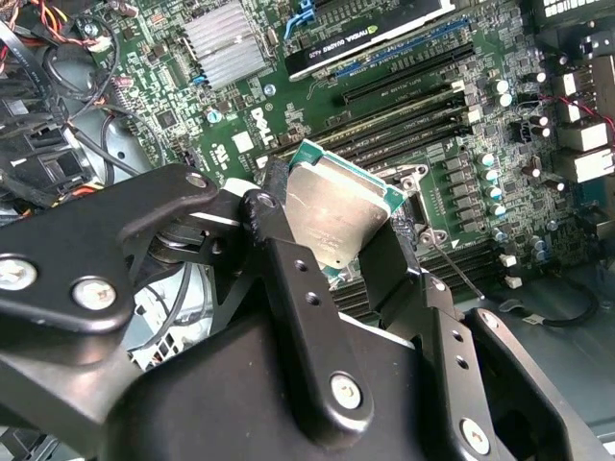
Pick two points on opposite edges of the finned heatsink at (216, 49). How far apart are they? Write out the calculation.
Real span ≈ 4.2 cm
Edge pixels: (196, 59), (253, 32)
Span in pixels = √((253 − 196)² + (59 − 32)²) = 63 px
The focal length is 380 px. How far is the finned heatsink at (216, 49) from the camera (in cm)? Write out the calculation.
Distance = focal length × real span ÷ span in pixels = 380 × 4.2 ÷ 63 = 25.3 cm
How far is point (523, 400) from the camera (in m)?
0.093
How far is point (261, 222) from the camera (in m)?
0.104
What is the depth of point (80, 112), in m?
0.262
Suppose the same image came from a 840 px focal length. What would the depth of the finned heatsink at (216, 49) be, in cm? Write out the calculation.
Distance = focal length × real span ÷ span in pixels = 840 × 4.2 ÷ 63 = 56.0 cm
